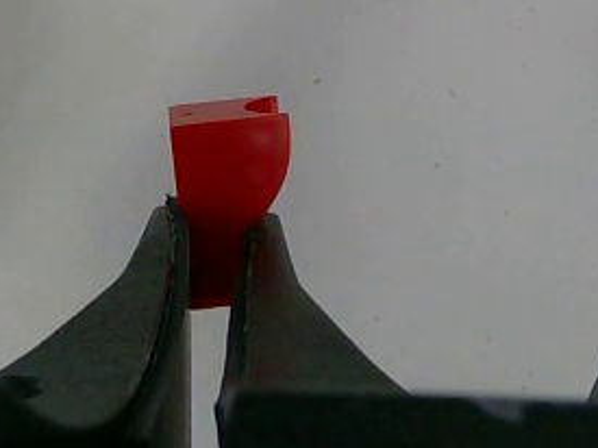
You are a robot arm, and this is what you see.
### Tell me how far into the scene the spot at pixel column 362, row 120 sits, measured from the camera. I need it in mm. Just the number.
386

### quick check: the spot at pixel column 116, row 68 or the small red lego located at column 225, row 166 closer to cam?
small red lego located at column 225, row 166

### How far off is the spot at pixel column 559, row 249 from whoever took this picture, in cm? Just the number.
42.1

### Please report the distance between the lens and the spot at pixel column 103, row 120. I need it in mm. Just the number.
344

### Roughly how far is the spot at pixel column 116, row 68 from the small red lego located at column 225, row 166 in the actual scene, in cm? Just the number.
22.8

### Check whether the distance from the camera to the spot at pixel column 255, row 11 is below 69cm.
Yes

